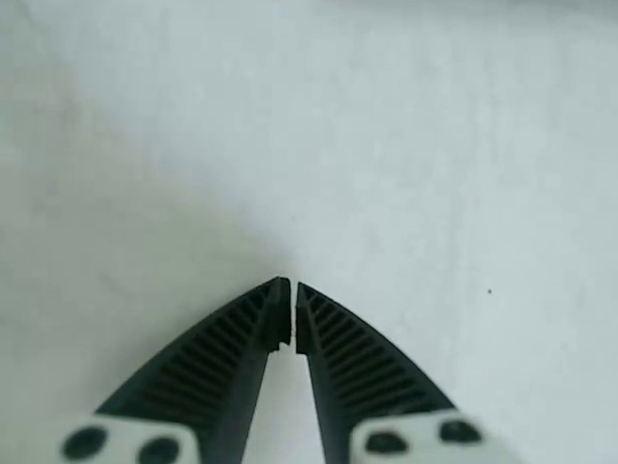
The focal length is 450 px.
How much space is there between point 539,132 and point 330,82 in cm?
6.5

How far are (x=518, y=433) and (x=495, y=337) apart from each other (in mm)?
31

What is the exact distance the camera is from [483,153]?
134 millimetres

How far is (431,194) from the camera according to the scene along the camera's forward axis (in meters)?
0.13

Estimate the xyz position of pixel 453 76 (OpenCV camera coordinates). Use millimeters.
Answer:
(42, -45, 132)

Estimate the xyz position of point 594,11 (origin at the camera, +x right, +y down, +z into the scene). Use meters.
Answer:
(0.086, -0.066, 0.135)

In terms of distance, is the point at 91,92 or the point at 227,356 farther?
the point at 91,92

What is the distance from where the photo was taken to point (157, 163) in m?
0.12

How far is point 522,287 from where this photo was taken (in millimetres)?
138

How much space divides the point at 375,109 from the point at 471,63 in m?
0.03

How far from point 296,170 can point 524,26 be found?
8.0 cm

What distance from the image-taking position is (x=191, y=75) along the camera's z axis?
12.5 cm

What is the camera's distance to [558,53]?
135 millimetres

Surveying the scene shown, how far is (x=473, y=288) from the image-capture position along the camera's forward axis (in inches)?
5.36

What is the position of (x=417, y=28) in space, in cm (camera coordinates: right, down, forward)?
(3.1, -5.8, 13.0)

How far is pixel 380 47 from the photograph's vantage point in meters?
0.13

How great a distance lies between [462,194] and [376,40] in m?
0.05

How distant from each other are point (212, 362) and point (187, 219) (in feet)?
0.15

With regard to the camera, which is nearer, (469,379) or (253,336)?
(253,336)

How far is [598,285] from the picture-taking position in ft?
0.46

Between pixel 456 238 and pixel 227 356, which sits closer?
pixel 227 356
